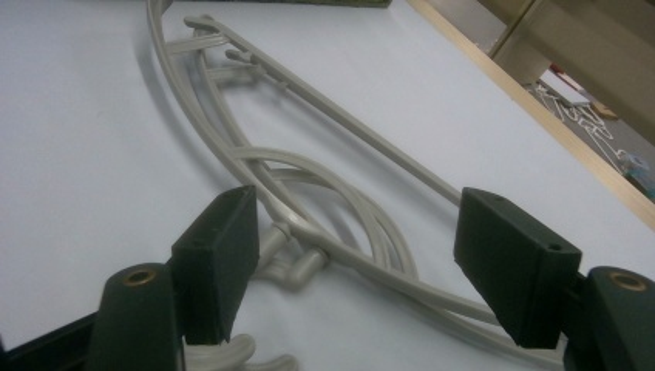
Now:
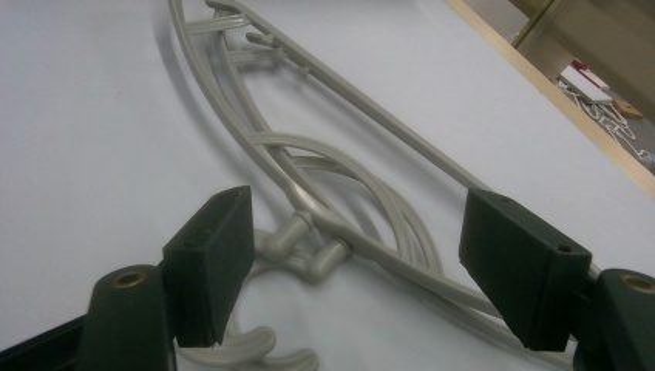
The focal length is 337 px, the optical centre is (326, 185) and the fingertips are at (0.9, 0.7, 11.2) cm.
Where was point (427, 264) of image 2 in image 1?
[402, 269]
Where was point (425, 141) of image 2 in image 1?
[401, 151]
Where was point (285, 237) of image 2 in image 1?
[264, 247]
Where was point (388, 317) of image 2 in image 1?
[366, 321]
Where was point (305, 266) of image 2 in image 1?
[283, 275]
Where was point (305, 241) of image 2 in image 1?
[284, 251]
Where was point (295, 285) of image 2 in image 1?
[275, 293]
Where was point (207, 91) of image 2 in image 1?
[187, 109]
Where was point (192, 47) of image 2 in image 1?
[171, 65]
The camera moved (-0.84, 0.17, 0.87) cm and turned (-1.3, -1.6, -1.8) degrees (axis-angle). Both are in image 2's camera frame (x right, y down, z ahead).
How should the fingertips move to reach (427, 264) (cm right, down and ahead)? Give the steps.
In image 1: (402, 269)
Lens distortion: small
Corrected for the turn = (402, 269) rotated by (1.3, 1.6, 1.8) degrees = (409, 264)
Disparity in x = 409 - 427 = -18 px
Pixels from centre = 409 - 326 = 83 px
Depth = (focal length * move right - pixels from centre * move ahead) / disparity = (337 * (-0.84) - 83 * 0.87) / (-18) = (-283.08 - 72.21) / (-18) = -355.29 / (-18) = 19.7 cm
Right of the camera = (x - centre x) * depth / focal length = (427 - 326) * 19.7 / 337 = 5.9 cm
Down from the camera = (y - centre y) * depth / focal length = (264 - 185) * 19.7 / 337 = 4.6 cm
Offset = (right, down, depth) - fingertips = (5.9, 4.6, 19.7) - (0.9, 0.7, 11.2) = (5.0, 3.9, 8.5) cm
If I closed now, would that point be between the fingertips? no
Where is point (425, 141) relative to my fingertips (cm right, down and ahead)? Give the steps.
In image 1: (401, 151)
Lens distortion: small
Corrected for the turn = (401, 151) rotated by (1.3, 1.6, 1.8) degrees = (412, 146)
Disparity in x = 412 - 425 = -13 px
Pixels from centre = 412 - 326 = 86 px
Depth = (focal length * move right - pixels from centre * move ahead) / disparity = (337 * (-0.84) - 86 * 0.87) / (-13) = (-283.08 - 74.82) / (-13) = -357.9 / (-13) = 27.5 cm
Right of the camera = (x - centre x) * depth / focal length = (425 - 326) * 27.5 / 337 = 8.1 cm
Down from the camera = (y - centre y) * depth / focal length = (141 - 185) * 27.5 / 337 = -3.6 cm
Offset = (right, down, depth) - fingertips = (8.1, -3.6, 27.5) - (0.9, 0.7, 11.2) = (7.2, -4.3, 16.3) cm
If I closed now, would that point be between the fingertips? no
